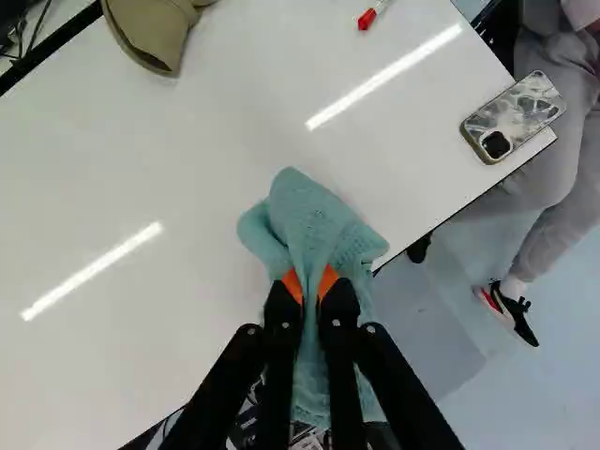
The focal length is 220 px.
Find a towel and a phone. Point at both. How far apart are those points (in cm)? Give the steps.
Towel: at (319, 220), depth ≈ 19.7 cm
Phone: at (516, 117), depth ≈ 32.3 cm
Gap across the image ≈ 33.9 cm
Depth gap = 32.3 − 19.7 = 12.6 cm
Straight-line distance = √(gap across the image² + depth gap²) = √(33.9² + 12.6²) = 36.2 cm
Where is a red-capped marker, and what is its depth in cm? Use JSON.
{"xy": [367, 19], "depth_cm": 32.6}
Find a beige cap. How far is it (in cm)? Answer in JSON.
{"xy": [155, 28], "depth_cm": 31.5}
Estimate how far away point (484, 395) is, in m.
1.058
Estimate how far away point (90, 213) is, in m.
0.337
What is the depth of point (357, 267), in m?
0.194
